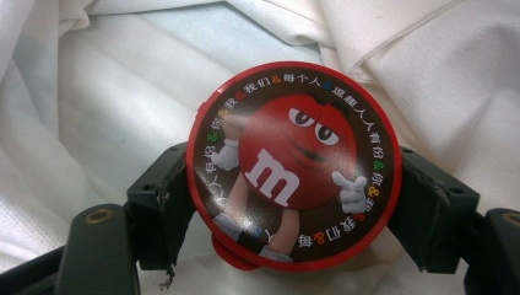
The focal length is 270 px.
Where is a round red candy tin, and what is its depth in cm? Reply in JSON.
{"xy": [294, 162], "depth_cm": 8.2}
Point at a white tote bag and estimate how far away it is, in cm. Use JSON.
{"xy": [110, 111], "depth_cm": 16.4}
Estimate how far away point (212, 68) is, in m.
0.17
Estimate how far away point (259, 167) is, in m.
0.08
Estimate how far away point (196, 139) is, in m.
0.09
